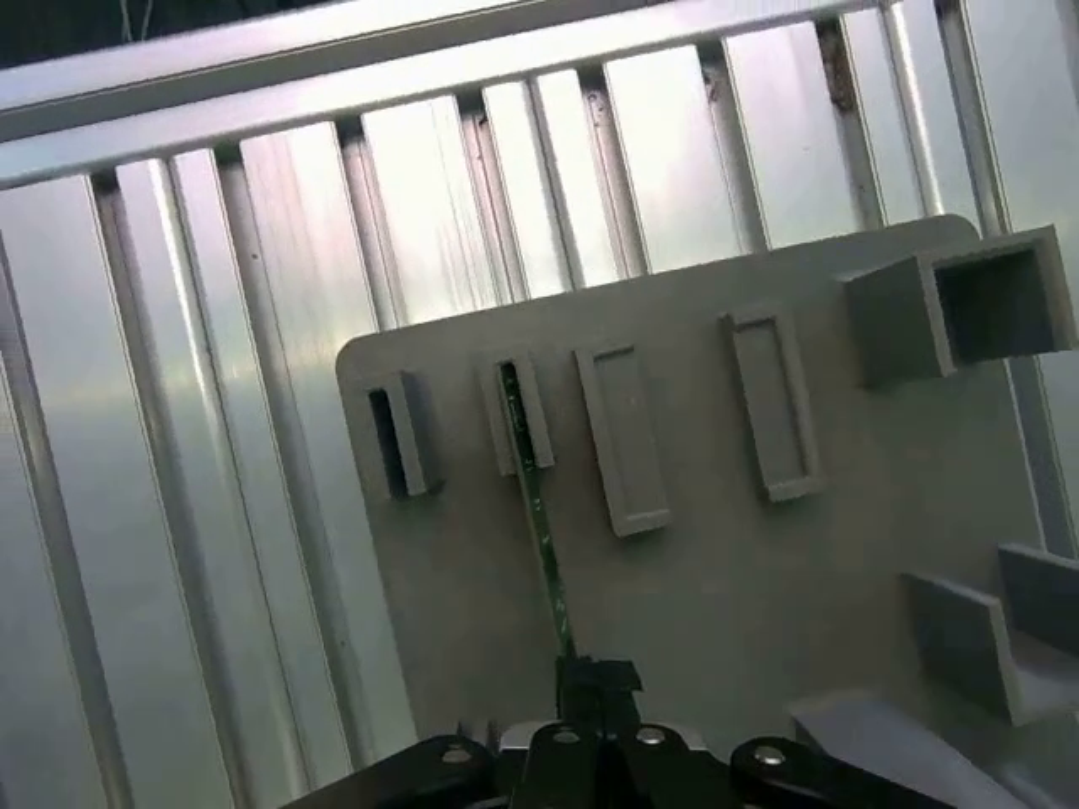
Q1. The slotted grey bracket @ (762, 336): how long? Measure in centimetres.
A1. 5.8 centimetres.

Q2. How much jaw opening does the slotted grey bracket @ (762, 336) require? Measure in centimetres.
A2. 1.9 centimetres.

Q3. Depth to the slotted grey bracket @ (762, 336), please. Measure in centimetres.
A3. 20.0 centimetres.

